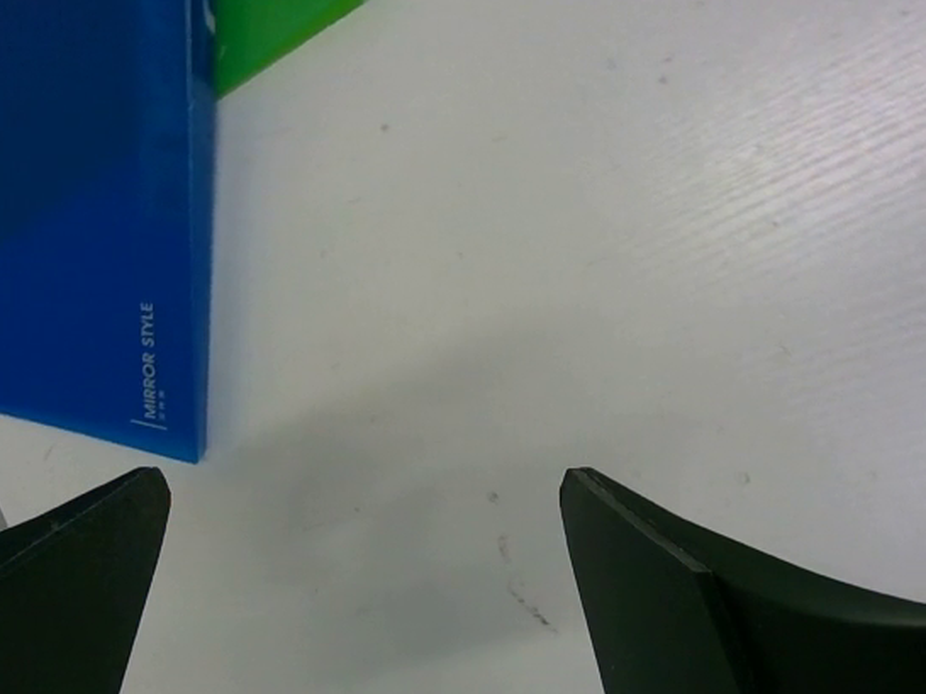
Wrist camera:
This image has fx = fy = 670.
Is the blue notebook at (31,128) farther than 10 cm from the gripper's fingertips by straight-line distance? Format: JSON

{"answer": true}

The green notebook at (260,24) is where the blue notebook at (31,128) has to end up. Which way does it move, left or right? Format: JSON

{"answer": "right"}

Is advancing the gripper 43 cm too little to take its fingertips up to the green notebook at (260,24)? Format: JSON

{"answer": false}

